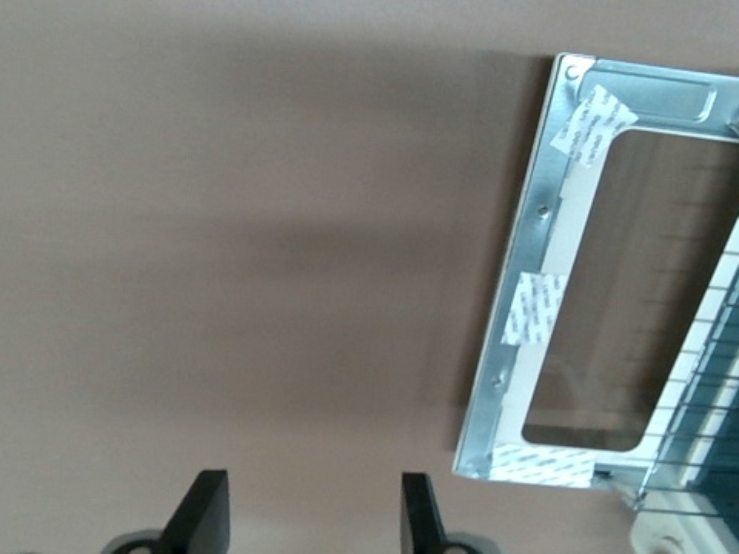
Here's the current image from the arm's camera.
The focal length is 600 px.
> How do the spot at [675, 234] and the spot at [396, 451] compare, which is closer to the camera?
The spot at [675, 234].
> Can you tell how far the door seen at [616, 273] is from the camera?
40.4 centimetres.
> Is the spot at [191, 314] nearer the camera than the spot at [367, 463] is? Answer yes or no.
Yes.
> Let me check the distance from the spot at [191, 314] to the door seen at [616, 273].
28.9 centimetres.
> How far is the spot at [10, 439] from me, looking through this camera?
43.4 centimetres.
> Straight-line distance, the spot at [396, 451] to the spot at [62, 390]?
25.1 centimetres.
> What's the z-distance of the spot at [533, 336] from the camera?
37.8 centimetres.
> The spot at [62, 390] — depth?
41.8 centimetres.
